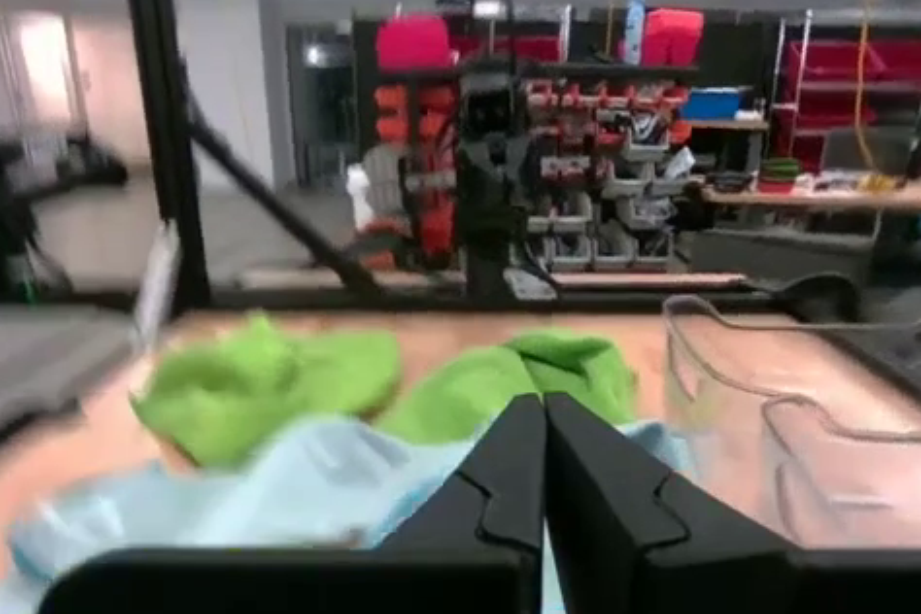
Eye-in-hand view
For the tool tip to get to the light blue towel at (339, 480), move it 9.9 centimetres left, 18.4 centimetres down and 23.7 centimetres forward.
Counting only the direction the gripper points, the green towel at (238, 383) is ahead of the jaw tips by 33.7 centimetres.
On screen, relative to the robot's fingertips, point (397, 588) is lower.
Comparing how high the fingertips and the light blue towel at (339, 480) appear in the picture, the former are higher.
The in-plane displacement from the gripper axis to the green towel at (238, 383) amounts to 19.6 centimetres left and 16.6 centimetres down.
